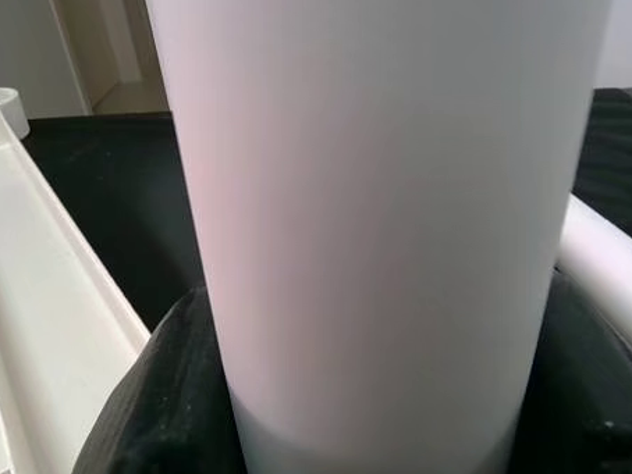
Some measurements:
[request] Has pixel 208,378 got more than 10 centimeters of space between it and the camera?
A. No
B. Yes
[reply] A. No
